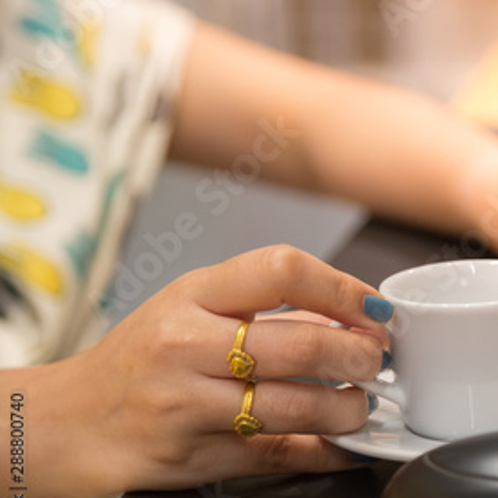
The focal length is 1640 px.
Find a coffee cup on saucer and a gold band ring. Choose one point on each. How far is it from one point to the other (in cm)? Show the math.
Coffee cup on saucer: pixel (471, 346), depth ~ 54.4 cm
Gold band ring: pixel (241, 356), depth ~ 54.2 cm
Offset in the image plane ~ 7.6 cm
Depth offset = 54.4 - 54.2 = 0.2 cm
Distance = sqrt(offset in the image plane**2 + depth offset**2) = sqrt(7.6**2 + 0.2**2) = 7.6 cm
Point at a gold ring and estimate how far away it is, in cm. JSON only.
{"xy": [247, 416], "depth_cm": 54.8}
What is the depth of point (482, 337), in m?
0.543
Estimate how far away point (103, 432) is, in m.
0.570
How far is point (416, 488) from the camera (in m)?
0.498
